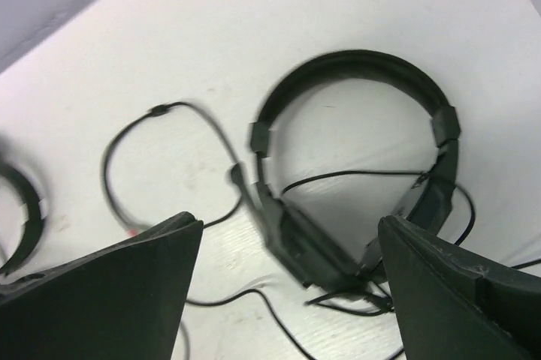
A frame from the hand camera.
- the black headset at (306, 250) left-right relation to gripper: right
